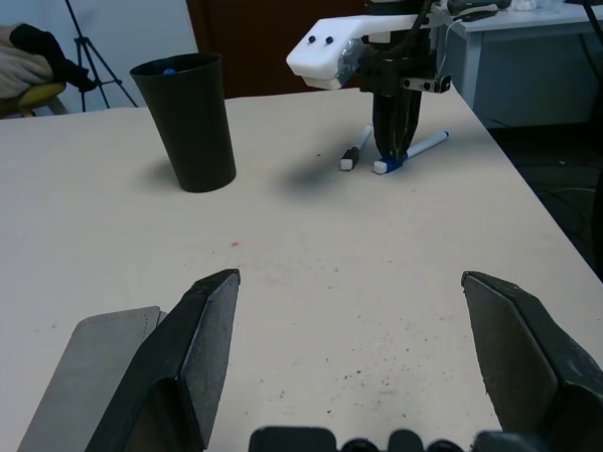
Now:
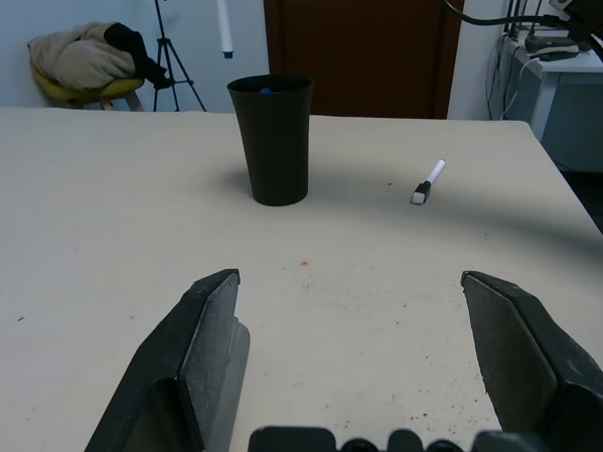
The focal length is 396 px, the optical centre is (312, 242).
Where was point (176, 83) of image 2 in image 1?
[103, 84]
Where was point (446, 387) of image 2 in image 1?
[378, 340]
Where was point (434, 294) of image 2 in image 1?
[364, 254]
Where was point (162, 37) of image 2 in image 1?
[79, 36]
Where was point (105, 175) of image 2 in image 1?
[21, 185]
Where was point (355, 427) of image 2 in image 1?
[291, 393]
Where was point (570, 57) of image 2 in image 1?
[490, 16]
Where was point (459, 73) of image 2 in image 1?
hidden
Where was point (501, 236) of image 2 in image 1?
[427, 190]
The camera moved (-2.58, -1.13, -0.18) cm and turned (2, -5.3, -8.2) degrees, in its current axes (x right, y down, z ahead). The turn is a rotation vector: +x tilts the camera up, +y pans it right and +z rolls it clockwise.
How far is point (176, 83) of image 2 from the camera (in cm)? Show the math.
Same point in image 1: (103, 84)
Lens distortion: small
Without the rotation = (103, 84) rotated by (-2, 5.3, 8.2) degrees = (172, 82)
Parallax in x = 172 - 176 = -4 px, too small to triangulate
Depth: about 217.1 cm
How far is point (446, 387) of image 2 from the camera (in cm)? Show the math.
Same point in image 1: (378, 340)
Lens distortion: small
Without the rotation = (378, 340) rotated by (-2, 5.3, 8.2) degrees = (401, 368)
Parallax in x = 401 - 446 = -45 px
Pixels from centre = 401 - 312 = 89 px
Depth = (focal length * move right - pixels from centre * move ahead) / parallax = (396 * (-2.58) - 89 * (-0.18)) / (-45) = (-1021.68 - (-16.02)) / (-45) = -1005.66 / (-45) = 22.3 cm
